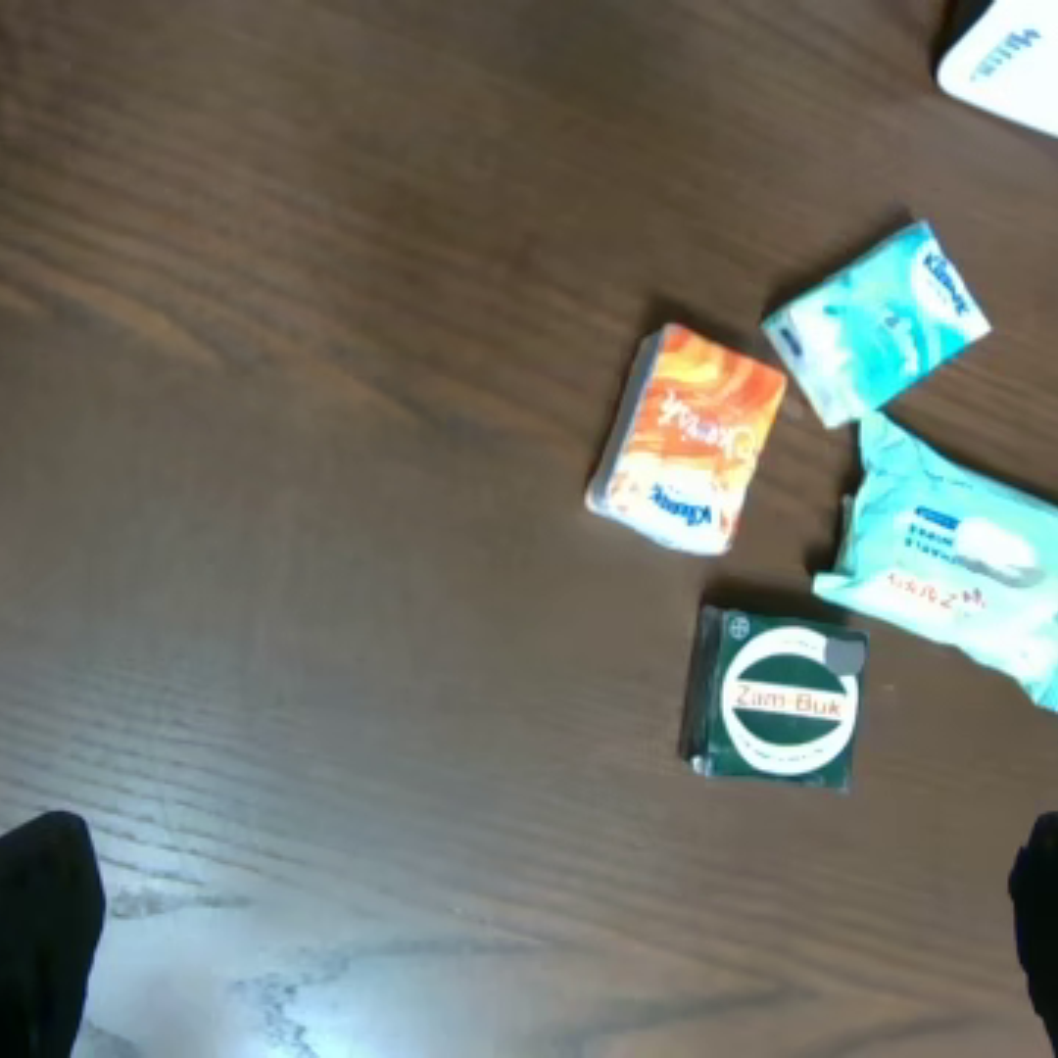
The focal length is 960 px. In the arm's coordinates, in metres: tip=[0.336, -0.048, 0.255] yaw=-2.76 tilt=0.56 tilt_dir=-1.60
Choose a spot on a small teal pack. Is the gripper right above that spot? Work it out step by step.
Small teal pack: at (865, 336)
Going straight down, the gripper lands at: (369, 659)
Error right in the picture ~ 0.183 m
Error up in the picture ~ 0.125 m
Picture right, in the arm's axes = (cos(yaw), sin(yaw)) = (cos(-2.76), sin(-2.76)) = (-0.928, -0.372)
Picture up, in the arm's axes = (-sin(yaw), cos(yaw)) = (0.372, -0.928)
Move = error right * picture right + error up * picture up = 0.183 * (-0.928, -0.372) + 0.125 * (0.372, -0.928) = (-0.123, -0.184) m
Target = tip + move = (0.336, -0.048) + (-0.123, -0.184) = (0.213, -0.232) m
Distance to move = sqrt((-0.123)**2 + (-0.184)**2) = 0.221 m
Lined up (within 0.02 m)? 0.221 >= 0.02, so no
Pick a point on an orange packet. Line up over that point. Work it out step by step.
Orange packet: at (700, 401)
Going straight down, the gripper lands at: (369, 659)
Error right in the picture ~ 0.116 m
Error up in the picture ~ 0.096 m
Picture right, in the arm's axes = (cos(yaw), sin(yaw)) = (cos(-2.76), sin(-2.76)) = (-0.928, -0.372)
Picture up, in the arm's axes = (-sin(yaw), cos(yaw)) = (0.372, -0.928)
Move = error right * picture right + error up * picture up = 0.116 * (-0.928, -0.372) + 0.096 * (0.372, -0.928) = (-0.072, -0.132) m
Target = tip + move = (0.336, -0.048) + (-0.072, -0.132) = (0.264, -0.180) m
Distance to move = sqrt((-0.072)**2 + (-0.132)**2) = 0.150 m
Lined up to begin with (within 0.02 m)? 0.150 >= 0.02, so no
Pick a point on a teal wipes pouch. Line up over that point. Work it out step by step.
Teal wipes pouch: at (974, 568)
Going straight down, the gripper lands at: (369, 659)
Error right in the picture ~ 0.228 m
Error up in the picture ~ 0.037 m
Picture right, in the arm's axes = (cos(yaw), sin(yaw)) = (cos(-2.76), sin(-2.76)) = (-0.928, -0.372)
Picture up, in the arm's axes = (-sin(yaw), cos(yaw)) = (0.372, -0.928)
Move = error right * picture right + error up * picture up = 0.228 * (-0.928, -0.372) + 0.037 * (0.372, -0.928) = (-0.198, -0.119) m
Target = tip + move = (0.336, -0.048) + (-0.198, -0.119) = (0.138, -0.167) m
Distance to move = sqrt((-0.198)**2 + (-0.119)**2) = 0.231 m
Lined up to begin with (within 0.02 m)? 0.231 >= 0.02, so no
